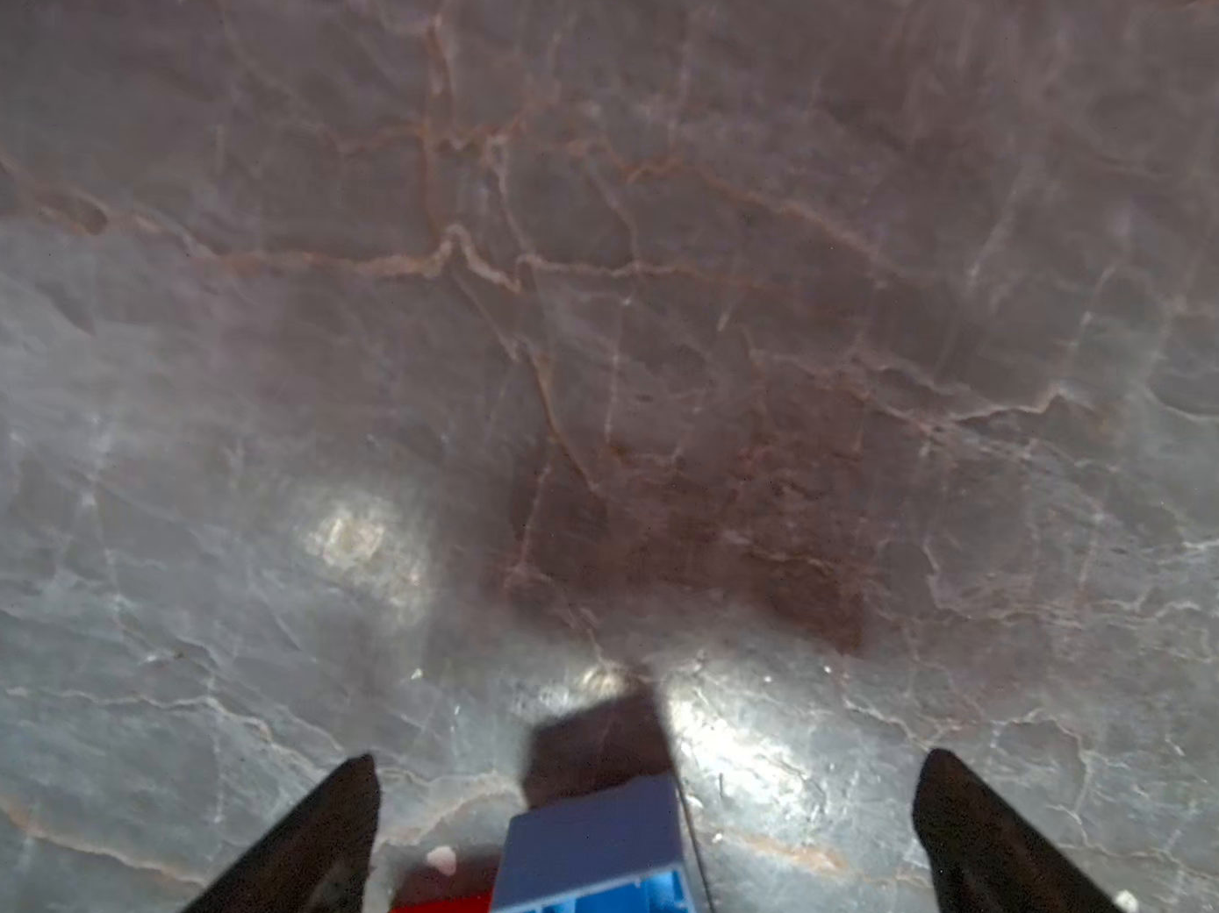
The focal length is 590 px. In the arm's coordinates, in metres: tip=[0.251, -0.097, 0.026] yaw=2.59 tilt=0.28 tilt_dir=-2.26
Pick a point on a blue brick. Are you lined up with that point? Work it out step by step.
Blue brick: pixel (603, 885)
Going straight down, the gripper lands at: (636, 712)
Error right in the image ≈ -0.006 m
Error up in the image ≈ -0.012 m
Image right, in the arm's axes = (cos(yaw), sin(yaw)) = (cos(2.59), sin(2.59)) = (-0.852, 0.524)
Image up, in the arm's axes = (-sin(yaw), cos(yaw)) = (-0.524, -0.852)
Move = error right · image right + error up · image up = -0.006 · (-0.852, 0.524) + (-0.012) · (-0.524, -0.852) = (0.011, 0.007) m
Target = tip + move = (0.251, -0.097) + (0.011, 0.007) = (0.262, -0.090) m
Length of the move = √(0.011² + 0.007²) = 0.013 m
Lined up (within 0.02 m)? 0.013 < 0.02, so yes
